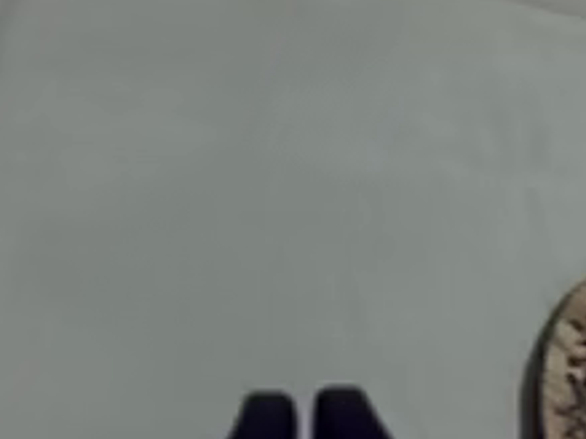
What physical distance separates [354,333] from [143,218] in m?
0.100

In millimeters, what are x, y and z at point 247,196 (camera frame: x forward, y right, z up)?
(462, -20, 10)

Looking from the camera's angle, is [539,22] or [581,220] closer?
[581,220]

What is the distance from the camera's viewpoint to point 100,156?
45.5 centimetres

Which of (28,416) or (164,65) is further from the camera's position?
(164,65)

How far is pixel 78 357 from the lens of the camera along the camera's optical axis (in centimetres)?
36.3

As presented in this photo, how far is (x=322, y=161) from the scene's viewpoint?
0.498 m

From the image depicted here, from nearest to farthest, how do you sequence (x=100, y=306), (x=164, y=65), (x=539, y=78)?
(x=100, y=306) < (x=164, y=65) < (x=539, y=78)

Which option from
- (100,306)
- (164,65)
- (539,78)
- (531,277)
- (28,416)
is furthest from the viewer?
(539,78)

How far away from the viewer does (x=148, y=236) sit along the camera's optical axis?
1.389ft

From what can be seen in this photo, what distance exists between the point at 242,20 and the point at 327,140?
0.374 ft

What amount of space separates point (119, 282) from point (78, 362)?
0.047 m

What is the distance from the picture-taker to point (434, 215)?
48.8 cm

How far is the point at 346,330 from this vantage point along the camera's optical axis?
410 millimetres

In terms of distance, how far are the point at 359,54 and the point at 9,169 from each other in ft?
0.774

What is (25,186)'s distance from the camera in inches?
16.75

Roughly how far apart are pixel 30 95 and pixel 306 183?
0.136 meters

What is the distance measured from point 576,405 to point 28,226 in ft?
0.754

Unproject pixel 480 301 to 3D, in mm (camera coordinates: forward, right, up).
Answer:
(446, 81, -36)

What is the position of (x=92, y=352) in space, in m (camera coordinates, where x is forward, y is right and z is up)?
(0.366, -0.072, -0.048)

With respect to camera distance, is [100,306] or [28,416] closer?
[28,416]

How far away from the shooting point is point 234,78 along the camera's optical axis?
53.7cm

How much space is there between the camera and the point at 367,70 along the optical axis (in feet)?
1.900
